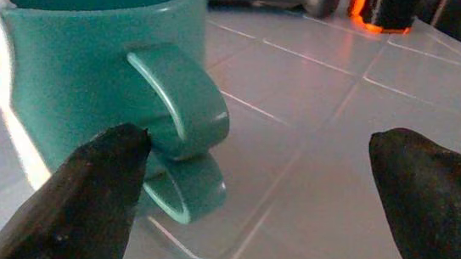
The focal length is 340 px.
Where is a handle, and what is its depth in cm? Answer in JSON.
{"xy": [193, 100], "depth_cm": 9.1}
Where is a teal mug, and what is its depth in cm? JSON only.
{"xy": [90, 45], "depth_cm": 9.3}
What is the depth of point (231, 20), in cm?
38.6
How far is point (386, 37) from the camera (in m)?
0.37
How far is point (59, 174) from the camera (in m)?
0.07
